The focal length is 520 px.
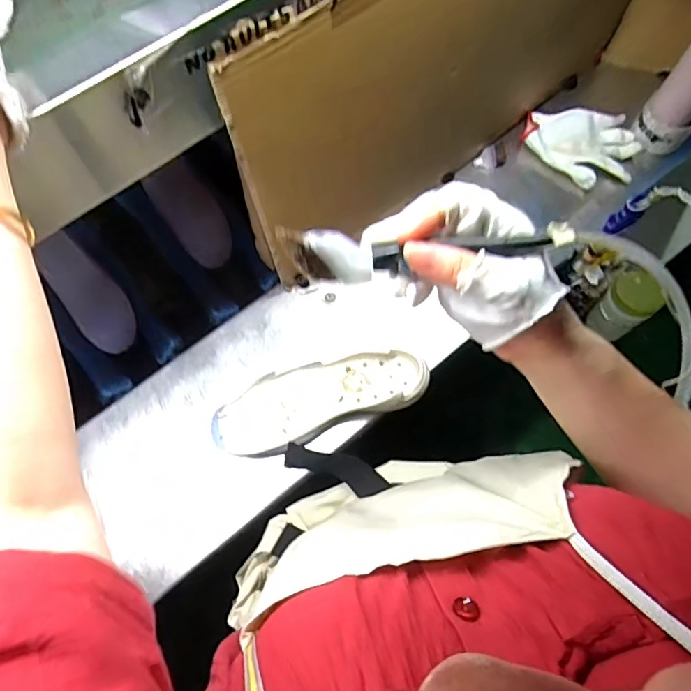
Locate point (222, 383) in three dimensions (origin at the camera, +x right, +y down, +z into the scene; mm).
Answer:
(-169, 52, 713)

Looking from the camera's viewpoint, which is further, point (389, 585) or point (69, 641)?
point (389, 585)

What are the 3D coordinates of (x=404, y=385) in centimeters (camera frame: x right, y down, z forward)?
(7.6, 5.2, 67.0)

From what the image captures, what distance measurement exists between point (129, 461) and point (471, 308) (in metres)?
0.55

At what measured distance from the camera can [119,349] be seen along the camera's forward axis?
79.1cm

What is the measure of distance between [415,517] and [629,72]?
2.961 ft

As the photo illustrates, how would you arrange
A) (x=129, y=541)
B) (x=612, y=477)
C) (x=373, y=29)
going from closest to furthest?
(x=612, y=477), (x=373, y=29), (x=129, y=541)

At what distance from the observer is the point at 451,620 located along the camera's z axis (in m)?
0.25

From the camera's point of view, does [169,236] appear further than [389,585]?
Yes

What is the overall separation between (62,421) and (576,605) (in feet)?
0.89

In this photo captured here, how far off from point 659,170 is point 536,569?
0.86m

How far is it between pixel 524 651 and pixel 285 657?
0.11m

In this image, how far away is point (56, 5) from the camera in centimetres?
36.5

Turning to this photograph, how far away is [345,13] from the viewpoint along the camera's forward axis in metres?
0.42

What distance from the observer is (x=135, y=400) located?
27.66 inches

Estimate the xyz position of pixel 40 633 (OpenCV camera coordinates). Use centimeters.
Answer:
(-11.2, 10.6, 19.1)

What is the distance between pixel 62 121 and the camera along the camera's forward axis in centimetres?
64.6

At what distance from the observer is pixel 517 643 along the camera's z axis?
0.766 feet

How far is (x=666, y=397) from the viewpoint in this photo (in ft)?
1.10

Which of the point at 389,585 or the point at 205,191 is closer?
the point at 389,585

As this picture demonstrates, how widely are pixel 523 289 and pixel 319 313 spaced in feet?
1.59

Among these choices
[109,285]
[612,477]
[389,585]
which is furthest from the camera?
[109,285]

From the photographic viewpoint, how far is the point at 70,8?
14.39 inches
